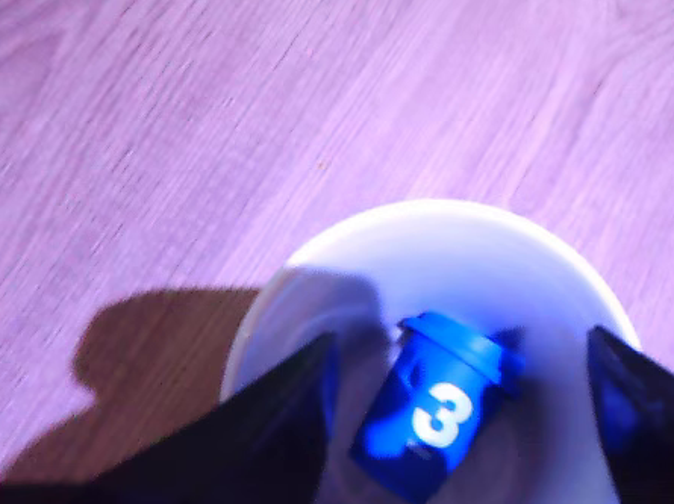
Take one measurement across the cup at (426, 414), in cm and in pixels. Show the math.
Actual span ≈ 4.4 cm
Edge pixels: (385, 487), (475, 330)
Span in pixels = √((475 − 385)² + (487 − 330)²) = 181 px
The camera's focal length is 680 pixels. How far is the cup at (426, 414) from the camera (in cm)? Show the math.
Depth = focal length × actual span ÷ span in pixels = 680 × 4.4 ÷ 181 = 16.5 cm
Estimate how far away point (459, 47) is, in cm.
26.3
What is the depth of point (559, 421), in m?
0.17
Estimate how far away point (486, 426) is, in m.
0.20
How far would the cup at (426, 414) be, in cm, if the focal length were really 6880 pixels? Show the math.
Depth = focal length × actual span ÷ span in pixels = 6880 × 4.4 ÷ 181 = 167.2 cm
